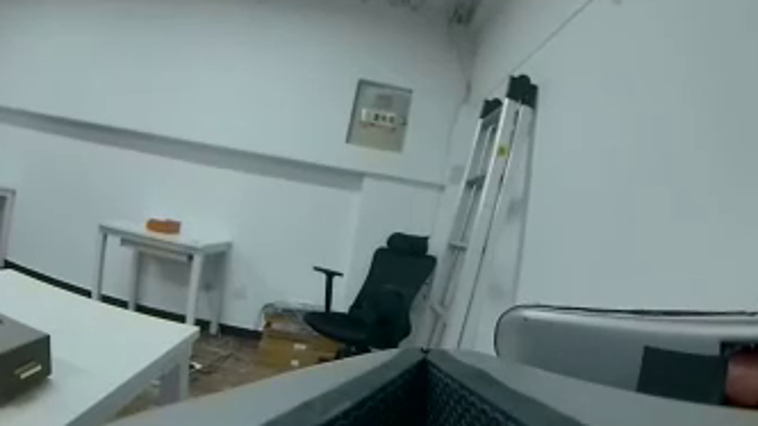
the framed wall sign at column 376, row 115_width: 0.5 m
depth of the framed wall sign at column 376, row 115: 2.8 m
